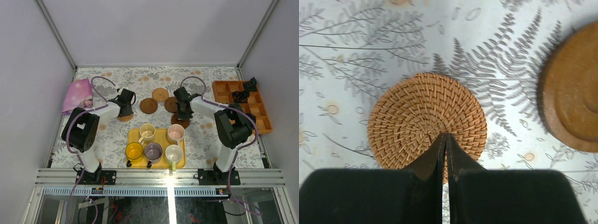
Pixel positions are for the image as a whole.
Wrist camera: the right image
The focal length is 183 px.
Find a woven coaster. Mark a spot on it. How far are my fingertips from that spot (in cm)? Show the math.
Where the fingertips would meet: pixel (445, 137), depth ≈ 14.9 cm
Woven coaster: pixel (425, 121), depth ≈ 14.5 cm
Forward = object depth - fingertip depth = 14.5 - 14.9 = -0.4 cm
Right of the fingertips ≈ -1.5 cm
Down from the fingertips ≈ -1.3 cm
Total distance = √(forward² + right² + down²) = √((-0.4)² + (-1.5)² + (-1.3)²) = 2.0 cm
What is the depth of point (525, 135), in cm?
16.1
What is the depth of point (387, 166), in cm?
14.9
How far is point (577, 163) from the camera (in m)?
0.171
